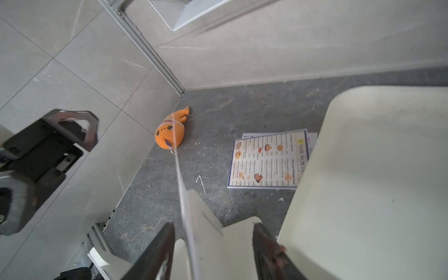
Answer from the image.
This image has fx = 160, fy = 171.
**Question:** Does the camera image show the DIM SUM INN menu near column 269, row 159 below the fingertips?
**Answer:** no

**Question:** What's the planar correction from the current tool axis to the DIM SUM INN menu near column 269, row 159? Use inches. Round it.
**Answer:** 5 inches right, 5 inches down

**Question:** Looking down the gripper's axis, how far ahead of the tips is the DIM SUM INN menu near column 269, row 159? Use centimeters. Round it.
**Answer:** 29 centimeters

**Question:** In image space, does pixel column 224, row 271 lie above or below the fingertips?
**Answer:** below

